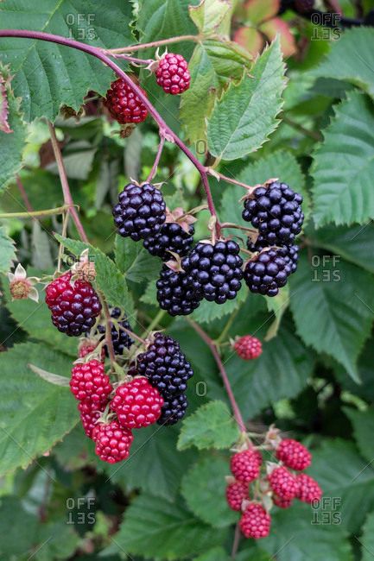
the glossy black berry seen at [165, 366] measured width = 1.7 cm
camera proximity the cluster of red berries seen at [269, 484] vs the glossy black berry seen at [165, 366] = the glossy black berry
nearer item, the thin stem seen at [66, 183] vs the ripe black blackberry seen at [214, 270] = the ripe black blackberry
